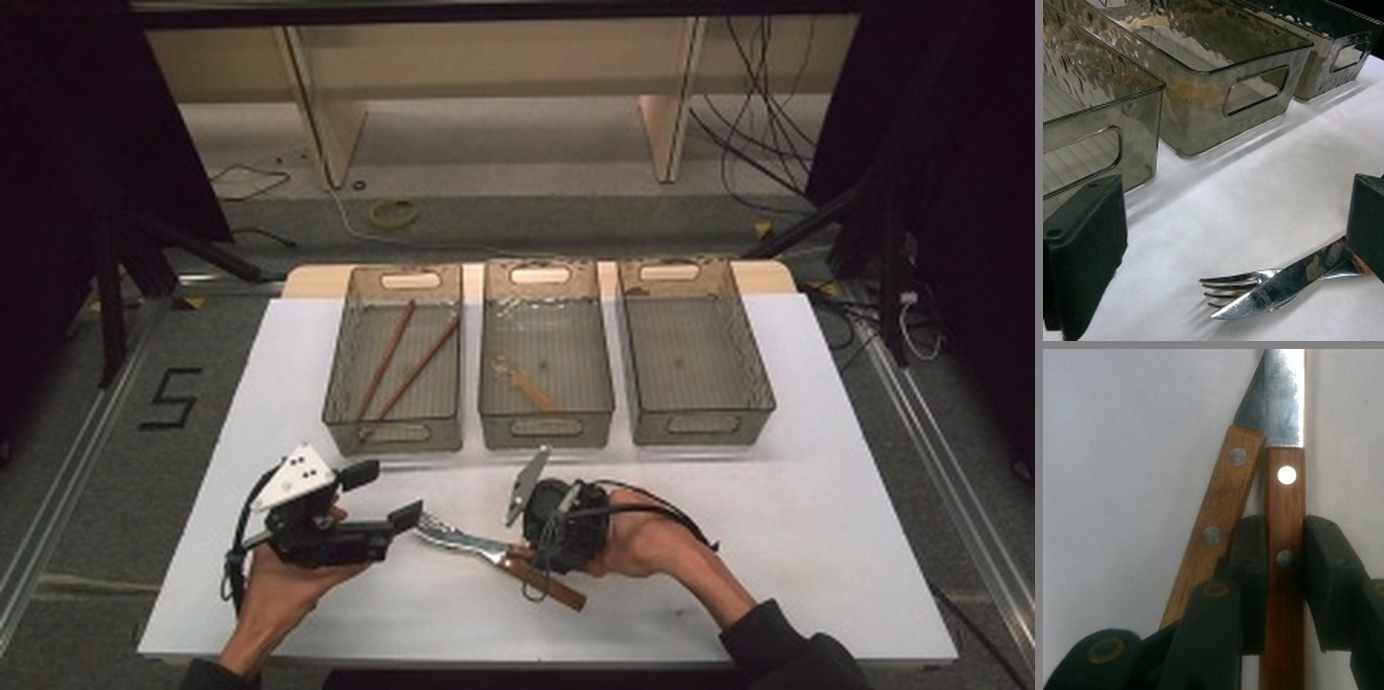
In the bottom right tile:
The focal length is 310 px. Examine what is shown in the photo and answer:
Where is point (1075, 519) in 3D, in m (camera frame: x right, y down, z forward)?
(-0.050, 0.000, 0.121)

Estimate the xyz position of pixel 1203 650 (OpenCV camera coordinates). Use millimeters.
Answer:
(-2, 21, 51)

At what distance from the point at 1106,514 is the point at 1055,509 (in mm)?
19

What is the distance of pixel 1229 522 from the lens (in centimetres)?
9.0

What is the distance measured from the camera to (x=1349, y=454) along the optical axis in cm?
10.8

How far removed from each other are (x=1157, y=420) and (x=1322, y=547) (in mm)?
80

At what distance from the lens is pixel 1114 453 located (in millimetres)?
121

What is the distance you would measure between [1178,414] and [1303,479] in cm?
5.6

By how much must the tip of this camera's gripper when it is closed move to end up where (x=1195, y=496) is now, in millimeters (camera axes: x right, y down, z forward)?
(-31, -15, 6)

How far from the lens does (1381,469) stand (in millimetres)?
106

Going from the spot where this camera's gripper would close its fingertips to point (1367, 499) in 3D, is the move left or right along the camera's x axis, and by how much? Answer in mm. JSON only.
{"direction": "right", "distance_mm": 31}

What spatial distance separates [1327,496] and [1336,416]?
0.099 ft

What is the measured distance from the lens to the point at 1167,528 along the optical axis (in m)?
0.116

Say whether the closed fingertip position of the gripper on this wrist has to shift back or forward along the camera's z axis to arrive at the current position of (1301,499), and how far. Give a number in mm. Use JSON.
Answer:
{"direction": "back", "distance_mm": 22}

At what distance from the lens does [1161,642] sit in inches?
2.58

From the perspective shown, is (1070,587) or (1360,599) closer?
(1360,599)

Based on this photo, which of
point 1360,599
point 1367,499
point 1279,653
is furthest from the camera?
point 1367,499

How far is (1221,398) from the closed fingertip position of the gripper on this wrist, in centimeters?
5.7

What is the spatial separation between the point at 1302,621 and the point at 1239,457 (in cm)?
5.0

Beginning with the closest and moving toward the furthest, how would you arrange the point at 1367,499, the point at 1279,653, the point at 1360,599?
the point at 1360,599, the point at 1279,653, the point at 1367,499

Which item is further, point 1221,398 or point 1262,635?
point 1221,398

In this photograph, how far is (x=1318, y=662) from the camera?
0.342ft

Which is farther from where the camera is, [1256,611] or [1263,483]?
[1263,483]

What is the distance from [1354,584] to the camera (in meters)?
0.065

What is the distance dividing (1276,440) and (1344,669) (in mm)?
82

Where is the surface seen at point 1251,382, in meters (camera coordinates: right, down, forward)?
(0.013, -0.046, 0.102)

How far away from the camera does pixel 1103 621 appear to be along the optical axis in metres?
0.117
